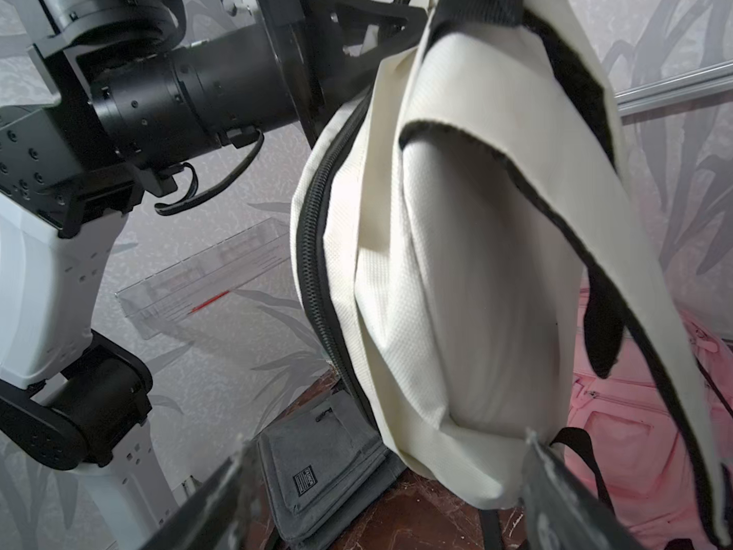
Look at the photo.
| the black zipper left-right relation to gripper | Left. |
| fingertips to the black zipper along approach axis | 0.05 metres. |
